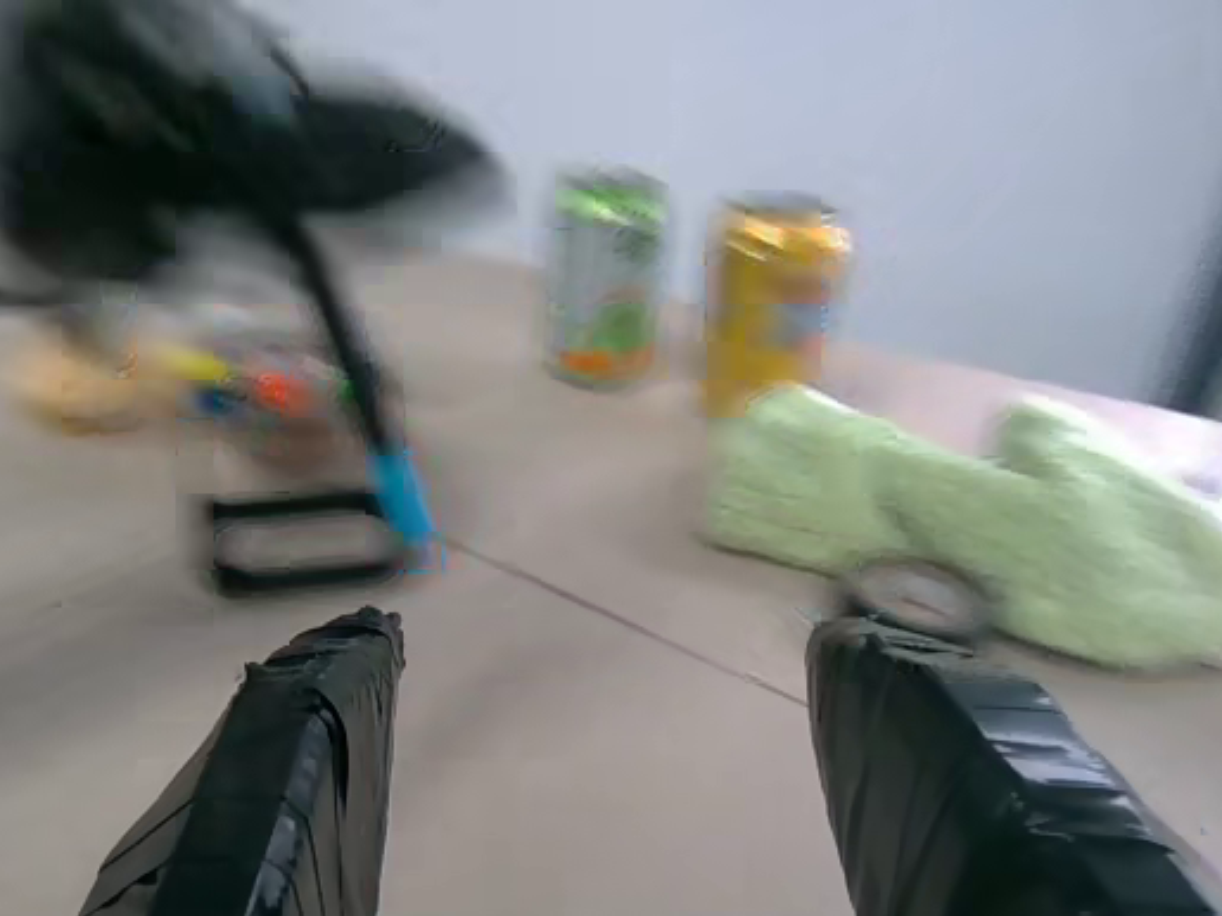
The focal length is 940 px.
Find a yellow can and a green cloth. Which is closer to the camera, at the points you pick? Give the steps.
Yellow can: at (784, 247), depth ≈ 39.9 cm
Green cloth: at (1104, 563), depth ≈ 28.7 cm
Comparison: 28.7 < 39.9
Closer to the camera: green cloth
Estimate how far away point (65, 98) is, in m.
0.172
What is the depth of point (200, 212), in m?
0.190
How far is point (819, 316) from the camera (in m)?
0.410
